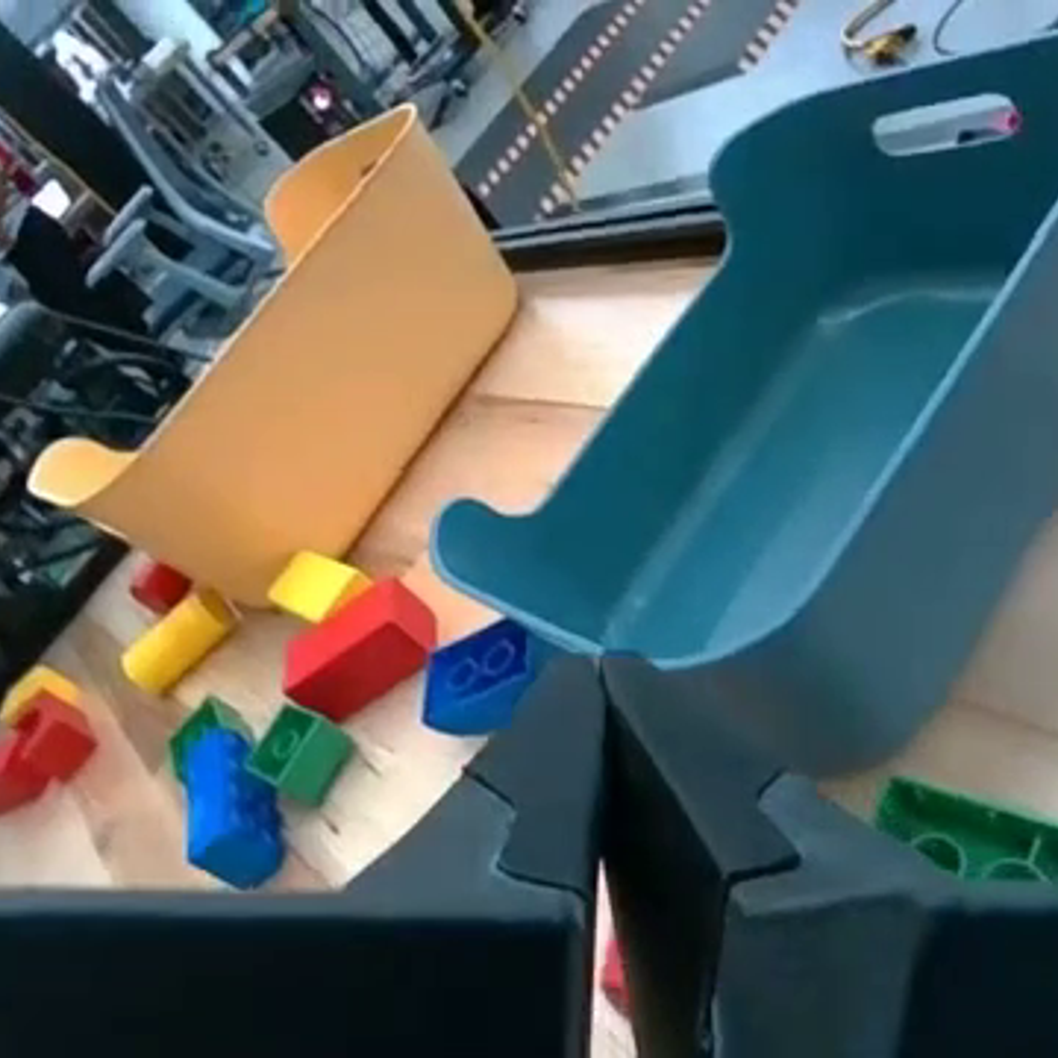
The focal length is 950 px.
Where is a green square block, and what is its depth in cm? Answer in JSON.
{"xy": [301, 753], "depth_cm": 37.0}
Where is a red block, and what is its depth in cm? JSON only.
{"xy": [365, 648], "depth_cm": 38.2}
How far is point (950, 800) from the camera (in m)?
0.203
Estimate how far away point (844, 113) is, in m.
0.307
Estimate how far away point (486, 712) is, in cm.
32.6
